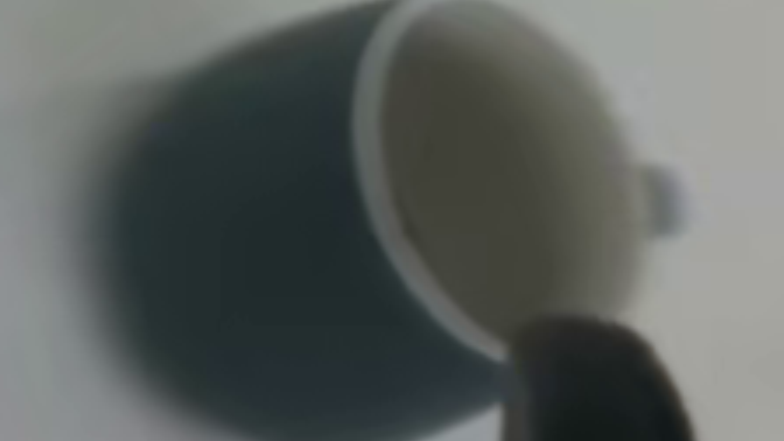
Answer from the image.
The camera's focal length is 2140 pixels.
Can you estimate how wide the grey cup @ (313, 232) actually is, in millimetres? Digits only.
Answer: 120
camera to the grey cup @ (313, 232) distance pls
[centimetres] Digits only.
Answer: 40.8
